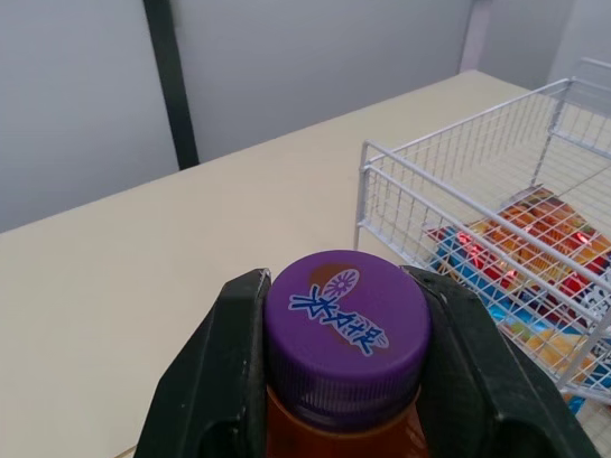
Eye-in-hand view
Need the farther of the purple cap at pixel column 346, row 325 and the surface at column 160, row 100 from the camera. The surface at column 160, row 100 is deeper.
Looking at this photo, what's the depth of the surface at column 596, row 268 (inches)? 14.6 in or so.
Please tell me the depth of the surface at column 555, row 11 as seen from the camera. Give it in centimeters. 88.9 cm, roughly.
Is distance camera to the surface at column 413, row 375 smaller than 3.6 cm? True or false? False.
